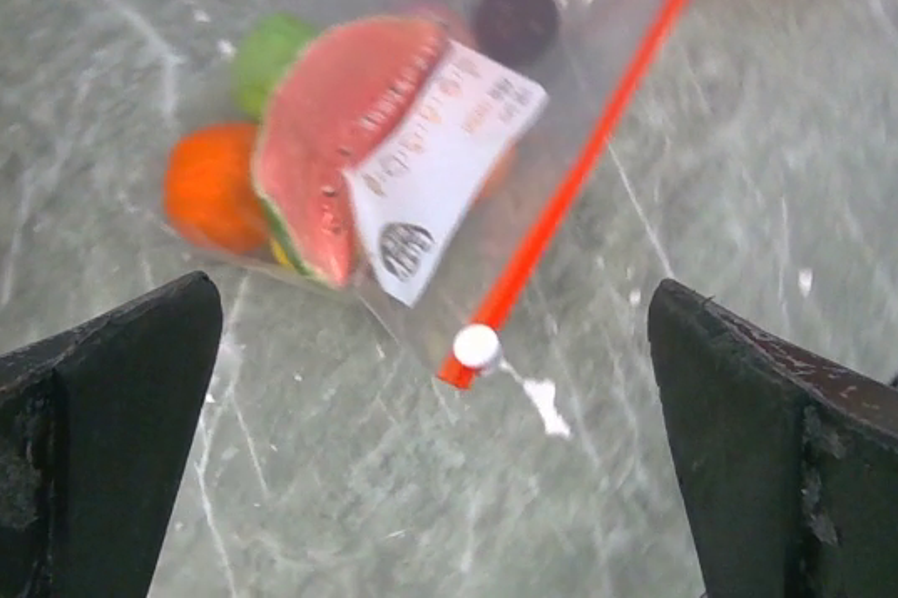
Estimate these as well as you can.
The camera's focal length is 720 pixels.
**What forward advance puts the fingertips level with the white label located at x=415, y=184?
[A] 7.6 cm
[B] 5.1 cm
[C] 11.2 cm
[D] 3.5 cm**
[C] 11.2 cm

**How far sideways must you move the gripper to be aligned with the white label located at x=415, y=184? I need it in centimetres.**
left 1.3 cm

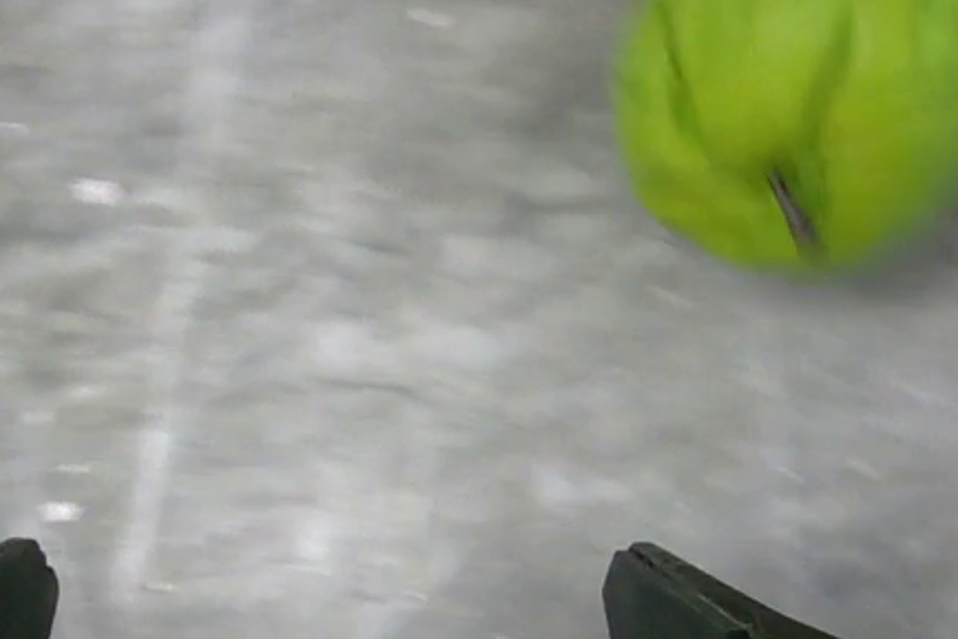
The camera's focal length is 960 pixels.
**What forward advance puts the fingertips level with the green cabbage-like toy?
[A] 6.4 cm
[B] 3.3 cm
[C] 1.7 cm**
[A] 6.4 cm

**How far sideways must you move the gripper to be aligned with the green cabbage-like toy?
[A] left 7.8 cm
[B] right 7.8 cm**
[B] right 7.8 cm

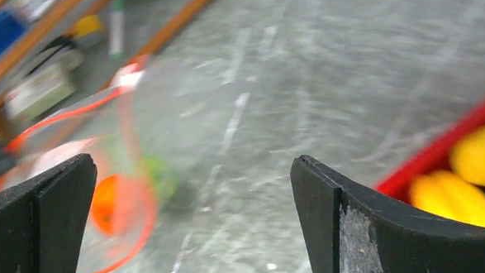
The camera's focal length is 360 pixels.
**What forward advance puts the fingertips level with the food located at x=443, y=195?
[A] 8.8 cm
[B] 34.7 cm
[C] 22.0 cm
[D] 13.9 cm**
[A] 8.8 cm

**How far sideways must you move the gripper to be aligned with the food located at x=443, y=195?
[A] right 24.1 cm
[B] left 24.1 cm**
[A] right 24.1 cm

